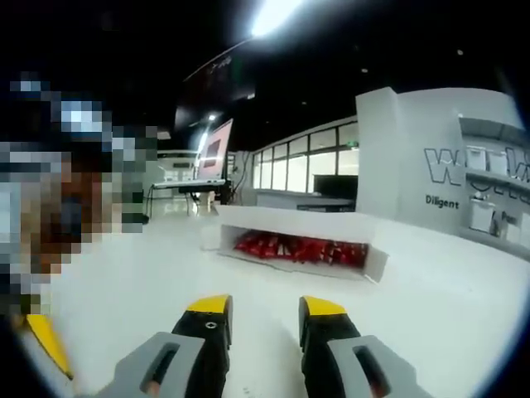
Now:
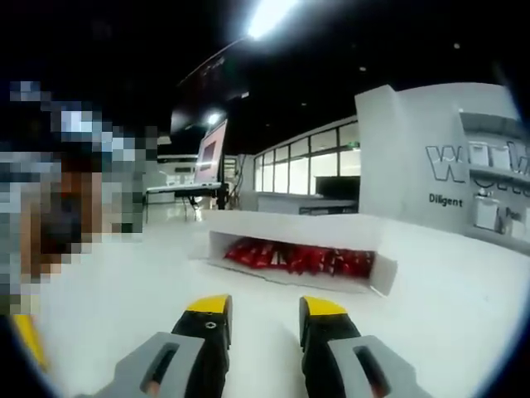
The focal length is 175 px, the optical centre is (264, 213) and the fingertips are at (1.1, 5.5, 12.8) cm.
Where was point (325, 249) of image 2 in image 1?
[325, 241]
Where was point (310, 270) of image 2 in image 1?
[311, 260]
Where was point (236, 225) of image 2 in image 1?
[244, 219]
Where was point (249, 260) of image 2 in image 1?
[258, 251]
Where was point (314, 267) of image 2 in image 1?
[315, 257]
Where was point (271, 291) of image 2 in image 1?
[277, 278]
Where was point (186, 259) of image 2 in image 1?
[197, 251]
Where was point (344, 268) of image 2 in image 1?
[342, 258]
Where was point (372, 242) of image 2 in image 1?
[366, 235]
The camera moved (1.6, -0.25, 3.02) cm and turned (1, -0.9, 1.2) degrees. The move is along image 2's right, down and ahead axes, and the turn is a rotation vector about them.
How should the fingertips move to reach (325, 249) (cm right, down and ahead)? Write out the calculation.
Same point in image 1: (325, 241)
Lens distortion: small
With the camera's turn undone = (325, 241) rotated by (-1, 0.9, -1.2) degrees = (329, 243)
Parallax in y = 243 − 249 = -6 px, too small to triangulate
Depth ≈ 22.5 cm
Right of the camera ≈ 8.2 cm
Down from the camera ≈ 4.8 cm
From the fingertips = (right, down, depth) − fingertips = (8.2, 4.8, 22.5) − (1.1, 5.5, 12.8) = (7.1, -0.7, 9.7) cm
Between the fingers? no
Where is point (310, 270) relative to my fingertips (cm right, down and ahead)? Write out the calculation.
Same point in image 1: (311, 260)
Lens distortion: small
With the camera's turn undone = (311, 260) rotated by (-1, 0.9, -1.2) degrees = (315, 262)
Parallax in y = 262 − 270 = -8 px, too small to triangulate
Depth ≈ 22.5 cm
Right of the camera ≈ 6.2 cm
Down from the camera ≈ 7.8 cm
From the fingertips = (right, down, depth) − fingertips = (6.2, 7.8, 22.5) − (1.1, 5.5, 12.8) = (5.1, 2.3, 9.7) cm
Between the fingers? no
